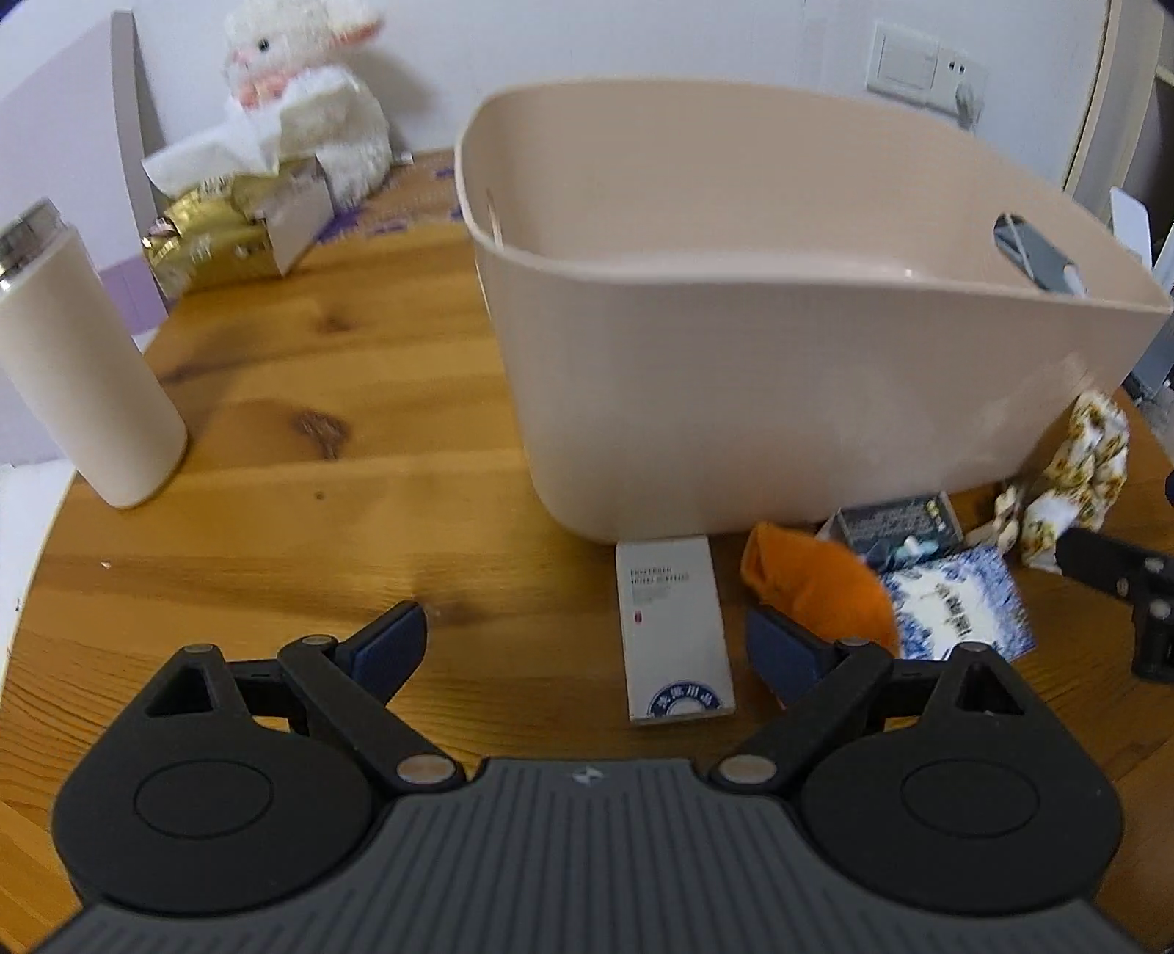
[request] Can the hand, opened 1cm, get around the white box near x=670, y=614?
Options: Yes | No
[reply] No
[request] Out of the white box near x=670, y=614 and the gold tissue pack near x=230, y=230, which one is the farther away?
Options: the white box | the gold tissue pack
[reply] the gold tissue pack
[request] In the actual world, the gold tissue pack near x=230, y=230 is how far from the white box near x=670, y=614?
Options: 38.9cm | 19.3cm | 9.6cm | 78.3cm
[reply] 38.9cm
